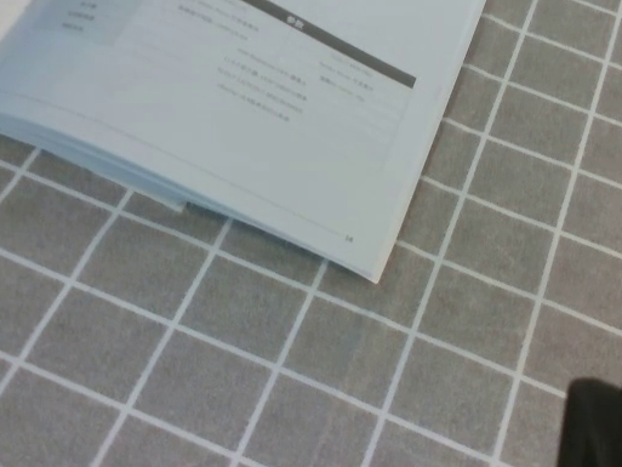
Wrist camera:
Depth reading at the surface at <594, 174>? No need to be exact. ~0.37 m.
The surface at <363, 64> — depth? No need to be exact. ~0.37 m.
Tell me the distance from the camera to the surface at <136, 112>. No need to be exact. ~0.33 m.
